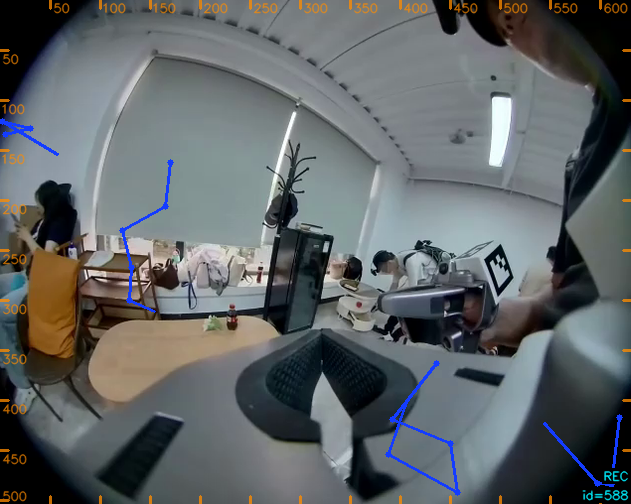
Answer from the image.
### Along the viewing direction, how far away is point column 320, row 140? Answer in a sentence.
I'd estimate 1.7 metres.

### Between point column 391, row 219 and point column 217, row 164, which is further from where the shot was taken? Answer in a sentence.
My answer is point column 391, row 219.

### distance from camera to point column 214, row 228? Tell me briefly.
Roughly 1.3 metres.

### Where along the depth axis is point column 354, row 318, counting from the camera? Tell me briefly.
Roughly 1.7 metres from the viewpoint.

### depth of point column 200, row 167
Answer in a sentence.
That's 1.1 metres.

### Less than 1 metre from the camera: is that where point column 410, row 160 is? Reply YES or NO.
NO.

